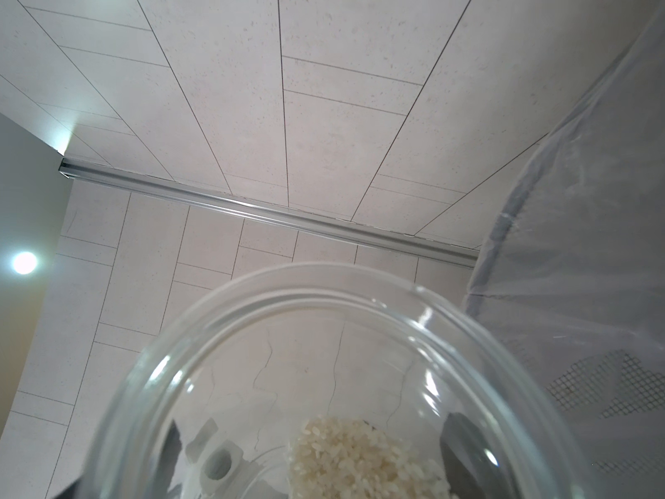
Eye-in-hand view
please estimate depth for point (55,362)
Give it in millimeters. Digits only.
514
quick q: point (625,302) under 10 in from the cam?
yes
